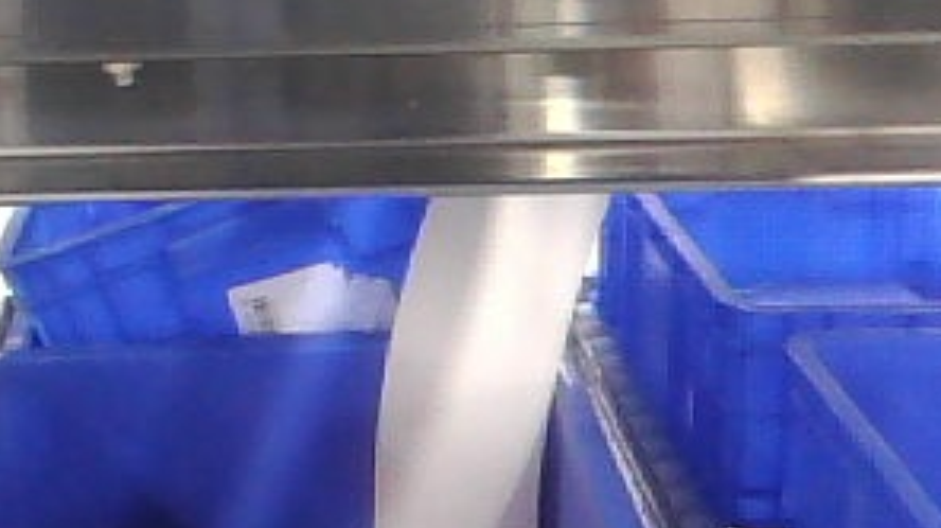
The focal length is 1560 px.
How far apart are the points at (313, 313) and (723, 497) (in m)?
0.316
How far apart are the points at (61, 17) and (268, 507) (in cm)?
67.6
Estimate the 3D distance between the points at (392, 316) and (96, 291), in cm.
18.3
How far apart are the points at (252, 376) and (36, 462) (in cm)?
14.0
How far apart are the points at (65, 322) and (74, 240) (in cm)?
5.4
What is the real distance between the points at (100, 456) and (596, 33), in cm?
68.4
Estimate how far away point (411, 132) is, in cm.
35.5
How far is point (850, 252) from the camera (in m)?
1.390
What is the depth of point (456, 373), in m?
0.900
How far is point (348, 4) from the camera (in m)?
0.316
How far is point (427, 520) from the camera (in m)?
0.927
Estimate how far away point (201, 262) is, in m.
0.944
